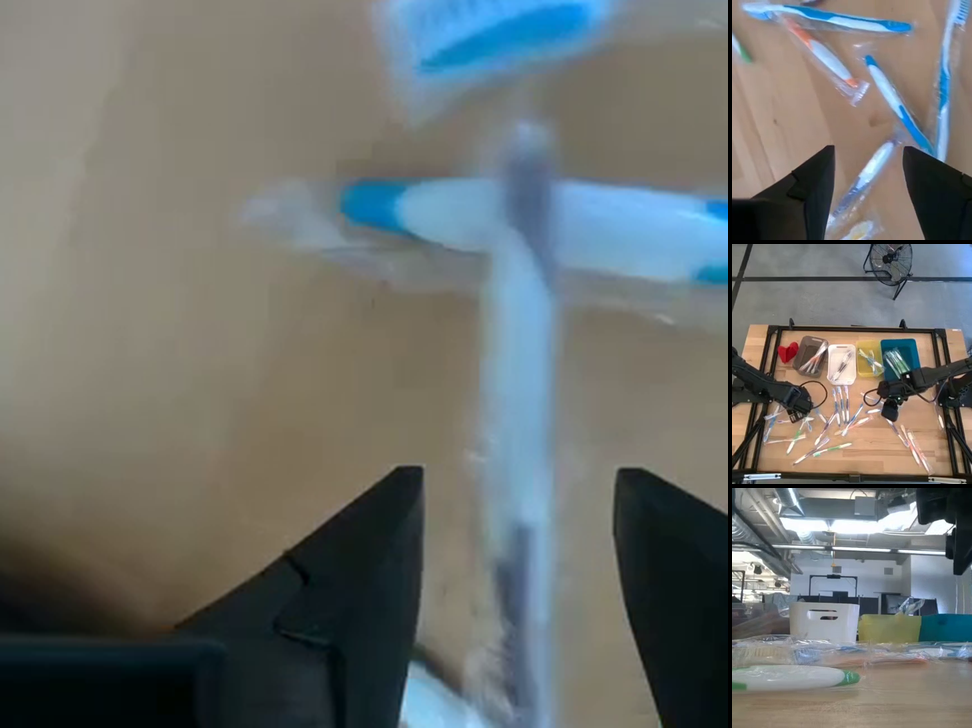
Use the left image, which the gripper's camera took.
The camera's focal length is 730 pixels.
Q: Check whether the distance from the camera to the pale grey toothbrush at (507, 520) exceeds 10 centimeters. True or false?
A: True.
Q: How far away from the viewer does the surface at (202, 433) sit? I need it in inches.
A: About 6.2 inches.
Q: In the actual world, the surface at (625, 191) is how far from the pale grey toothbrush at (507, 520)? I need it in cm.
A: About 6.1 centimeters.
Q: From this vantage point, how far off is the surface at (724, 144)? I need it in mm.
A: About 108 millimeters.
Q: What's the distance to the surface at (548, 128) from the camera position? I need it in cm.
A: About 11.4 centimeters.
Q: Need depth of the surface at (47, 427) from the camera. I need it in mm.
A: About 167 millimeters.
